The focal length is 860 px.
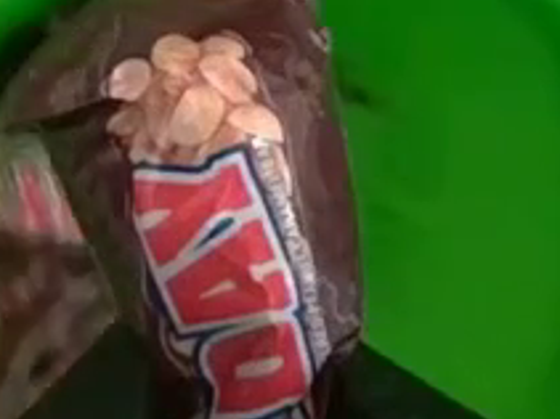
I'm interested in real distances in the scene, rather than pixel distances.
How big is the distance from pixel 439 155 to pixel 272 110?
115 mm

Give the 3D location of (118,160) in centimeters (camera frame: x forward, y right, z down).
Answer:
(8.8, -1.7, -0.5)

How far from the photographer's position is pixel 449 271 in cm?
20.9

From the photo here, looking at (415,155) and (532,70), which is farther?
(415,155)

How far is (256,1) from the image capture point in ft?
0.327

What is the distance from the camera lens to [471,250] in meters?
0.205

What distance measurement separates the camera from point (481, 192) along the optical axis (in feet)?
0.646

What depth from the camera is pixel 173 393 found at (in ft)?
0.294

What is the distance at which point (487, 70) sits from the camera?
0.175 meters

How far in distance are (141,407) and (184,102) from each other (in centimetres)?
3.1

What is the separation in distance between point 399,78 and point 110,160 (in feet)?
0.377

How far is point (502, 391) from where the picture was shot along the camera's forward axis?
0.664 ft

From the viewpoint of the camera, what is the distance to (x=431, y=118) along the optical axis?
0.642 ft

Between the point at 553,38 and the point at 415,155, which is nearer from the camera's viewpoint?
the point at 553,38

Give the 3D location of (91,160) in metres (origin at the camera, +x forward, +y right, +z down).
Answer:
(0.090, -0.020, -0.005)

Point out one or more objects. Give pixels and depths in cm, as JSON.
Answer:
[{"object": "dark red-brown candy bar", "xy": [221, 234], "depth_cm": 8.8}]

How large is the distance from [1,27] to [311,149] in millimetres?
48
